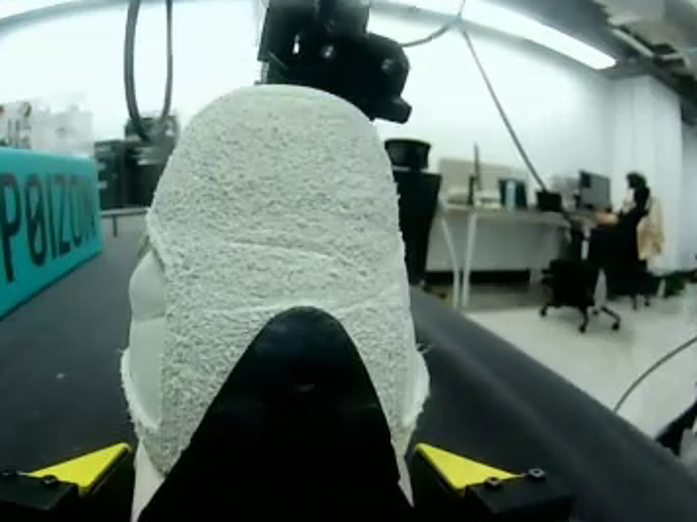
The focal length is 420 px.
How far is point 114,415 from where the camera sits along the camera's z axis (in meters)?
0.16

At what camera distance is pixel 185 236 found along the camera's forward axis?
9.0 cm

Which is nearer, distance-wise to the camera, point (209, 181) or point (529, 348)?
point (209, 181)

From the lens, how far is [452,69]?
338.3cm

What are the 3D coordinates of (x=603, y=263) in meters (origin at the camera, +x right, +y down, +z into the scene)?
(2.088, -0.030, 2.912)

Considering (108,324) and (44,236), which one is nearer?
(108,324)

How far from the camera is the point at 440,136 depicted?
3.44m

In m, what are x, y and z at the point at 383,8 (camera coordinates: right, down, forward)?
(0.393, -2.176, 3.111)

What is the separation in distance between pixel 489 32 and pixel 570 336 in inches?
111.50

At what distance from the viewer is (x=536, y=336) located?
2.47 metres

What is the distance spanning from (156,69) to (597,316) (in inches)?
153.78

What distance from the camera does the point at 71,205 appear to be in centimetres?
46.4

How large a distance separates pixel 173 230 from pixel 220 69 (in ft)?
10.58

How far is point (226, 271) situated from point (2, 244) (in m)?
0.34

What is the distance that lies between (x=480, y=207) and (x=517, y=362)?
2996mm

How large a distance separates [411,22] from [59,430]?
381.4 cm

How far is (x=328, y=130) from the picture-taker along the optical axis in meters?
0.10

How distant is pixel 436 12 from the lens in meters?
3.23

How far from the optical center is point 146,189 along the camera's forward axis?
2.49 m

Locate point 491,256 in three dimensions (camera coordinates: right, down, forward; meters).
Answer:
(1.345, -0.066, 3.724)

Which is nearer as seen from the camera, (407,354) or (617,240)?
(407,354)

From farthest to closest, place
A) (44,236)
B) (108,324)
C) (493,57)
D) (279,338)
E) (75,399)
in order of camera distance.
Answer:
(493,57)
(44,236)
(108,324)
(75,399)
(279,338)

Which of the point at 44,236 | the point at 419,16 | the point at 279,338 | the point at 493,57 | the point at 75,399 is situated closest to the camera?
the point at 279,338
